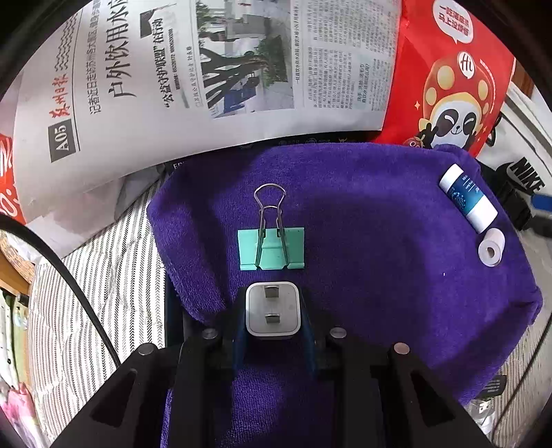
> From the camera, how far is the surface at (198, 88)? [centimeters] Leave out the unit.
10
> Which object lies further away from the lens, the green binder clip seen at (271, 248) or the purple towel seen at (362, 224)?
purple towel
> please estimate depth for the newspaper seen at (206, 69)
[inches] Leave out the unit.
4
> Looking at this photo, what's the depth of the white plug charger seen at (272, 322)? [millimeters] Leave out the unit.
92
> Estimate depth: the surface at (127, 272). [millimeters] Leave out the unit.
141
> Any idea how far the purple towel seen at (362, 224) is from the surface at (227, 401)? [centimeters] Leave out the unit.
15
